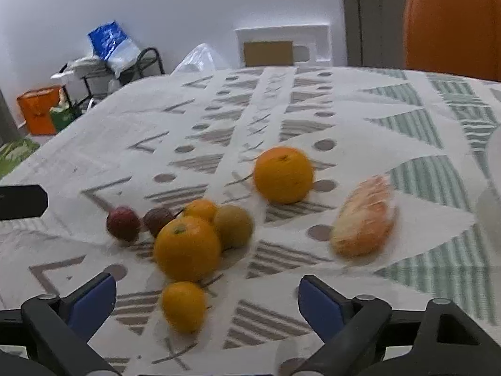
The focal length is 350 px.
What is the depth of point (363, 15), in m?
1.297
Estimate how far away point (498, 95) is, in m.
0.301
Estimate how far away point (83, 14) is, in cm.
180.6
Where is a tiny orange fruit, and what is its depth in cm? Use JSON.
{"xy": [283, 171], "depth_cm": 22.5}
